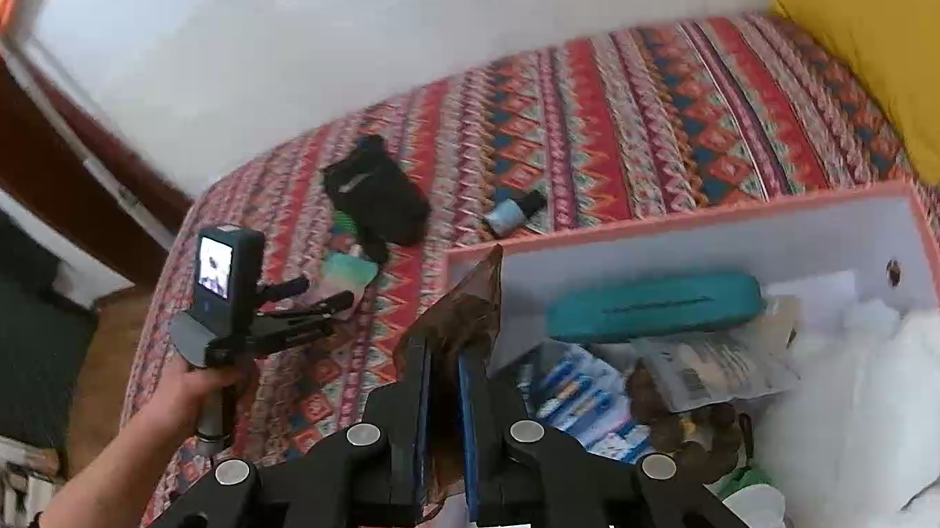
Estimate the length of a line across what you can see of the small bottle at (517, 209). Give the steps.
Actual size ≈ 6.5 cm
Endpoints: (489, 231), (541, 191)
Size in pixels = √((541 − 489)² + (231 − 191)²) = 66 px
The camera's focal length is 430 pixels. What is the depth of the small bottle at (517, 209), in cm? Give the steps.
Depth = focal length × actual size ÷ size in pixels = 430 × 6.5 ÷ 66 = 42.3 cm
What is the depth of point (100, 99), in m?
0.72
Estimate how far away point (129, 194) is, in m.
0.85
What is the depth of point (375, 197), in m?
0.49
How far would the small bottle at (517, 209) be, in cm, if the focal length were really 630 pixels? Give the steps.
Depth = focal length × actual size ÷ size in pixels = 630 × 6.5 ÷ 66 = 62.0 cm
